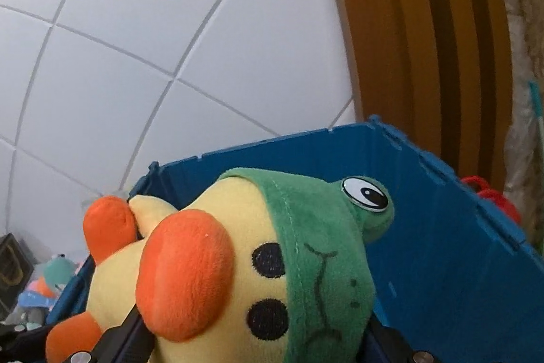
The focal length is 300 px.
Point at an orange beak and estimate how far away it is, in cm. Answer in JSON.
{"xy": [187, 275], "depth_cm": 8.7}
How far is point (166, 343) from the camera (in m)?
0.094
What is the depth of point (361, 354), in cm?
9.0
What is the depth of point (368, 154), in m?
0.479
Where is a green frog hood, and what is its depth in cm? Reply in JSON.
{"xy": [320, 284], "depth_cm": 8.8}
